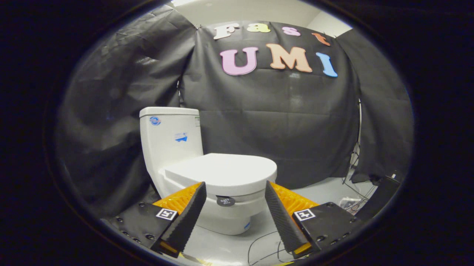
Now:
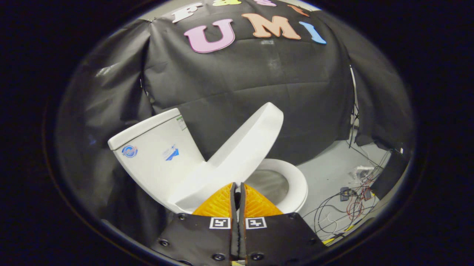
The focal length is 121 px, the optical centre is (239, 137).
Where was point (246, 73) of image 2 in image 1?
[258, 98]
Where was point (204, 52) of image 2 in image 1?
[230, 74]
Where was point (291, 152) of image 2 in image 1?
[283, 177]
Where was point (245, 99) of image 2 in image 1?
[251, 119]
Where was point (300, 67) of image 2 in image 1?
[304, 99]
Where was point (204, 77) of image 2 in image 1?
[226, 95]
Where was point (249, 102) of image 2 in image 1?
[254, 122]
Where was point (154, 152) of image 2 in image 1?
[169, 130]
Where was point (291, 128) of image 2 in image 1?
[285, 152]
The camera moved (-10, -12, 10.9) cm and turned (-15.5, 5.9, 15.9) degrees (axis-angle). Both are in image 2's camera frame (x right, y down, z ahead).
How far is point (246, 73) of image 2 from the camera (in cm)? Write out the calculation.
Same point in image 1: (258, 98)
Lens distortion: too large to triangulate
Depth by eye ≈ 57.3 cm
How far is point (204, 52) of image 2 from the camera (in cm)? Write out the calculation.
Same point in image 1: (230, 74)
Lens distortion: too large to triangulate
Depth by eye ≈ 50.5 cm
